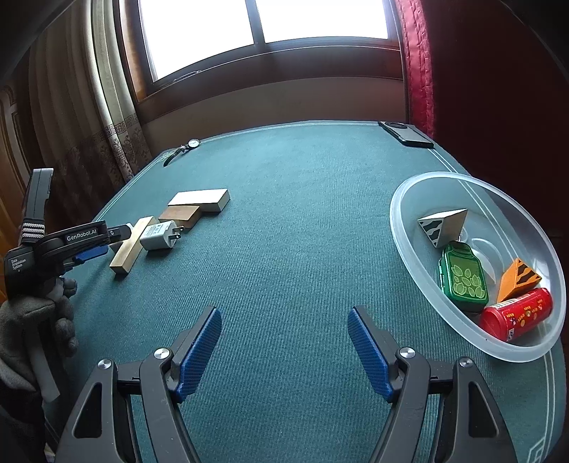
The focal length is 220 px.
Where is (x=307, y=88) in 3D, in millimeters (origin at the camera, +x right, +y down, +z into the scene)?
(70, -521, 564)

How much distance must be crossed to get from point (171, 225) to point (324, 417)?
0.784ft

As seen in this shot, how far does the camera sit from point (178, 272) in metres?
0.203

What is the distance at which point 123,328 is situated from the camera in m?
0.164

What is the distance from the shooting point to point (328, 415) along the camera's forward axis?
104 millimetres

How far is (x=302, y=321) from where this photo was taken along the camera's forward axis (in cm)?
15.3

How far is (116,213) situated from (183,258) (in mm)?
287

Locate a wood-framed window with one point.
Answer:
[263, 25]

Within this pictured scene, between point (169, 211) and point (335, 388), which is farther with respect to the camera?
point (169, 211)

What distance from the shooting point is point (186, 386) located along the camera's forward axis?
0.207 ft

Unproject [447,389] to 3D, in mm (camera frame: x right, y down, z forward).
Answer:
(64, 54, 55)

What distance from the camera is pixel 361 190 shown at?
0.251 metres

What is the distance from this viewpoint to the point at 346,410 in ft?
0.344

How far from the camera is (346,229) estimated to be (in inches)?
8.23

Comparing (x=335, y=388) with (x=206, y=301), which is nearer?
(x=335, y=388)

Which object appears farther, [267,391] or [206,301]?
[206,301]

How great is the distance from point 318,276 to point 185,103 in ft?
2.754

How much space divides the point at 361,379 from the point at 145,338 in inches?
6.96
